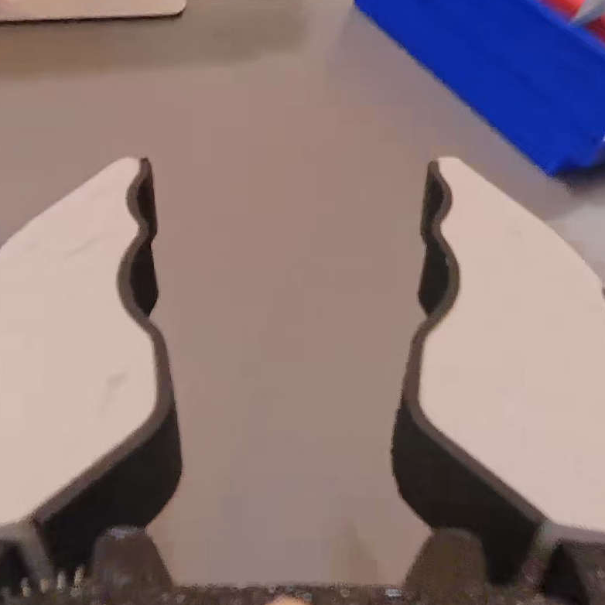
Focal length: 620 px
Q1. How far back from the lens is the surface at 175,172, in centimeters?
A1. 34.3 cm

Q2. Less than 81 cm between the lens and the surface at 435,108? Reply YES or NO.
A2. YES

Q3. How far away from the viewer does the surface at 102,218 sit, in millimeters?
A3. 103 mm

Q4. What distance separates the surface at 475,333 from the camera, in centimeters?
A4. 8.4 cm

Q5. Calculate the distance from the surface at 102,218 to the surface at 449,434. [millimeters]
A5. 65 mm

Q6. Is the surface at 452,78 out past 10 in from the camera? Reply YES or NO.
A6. YES

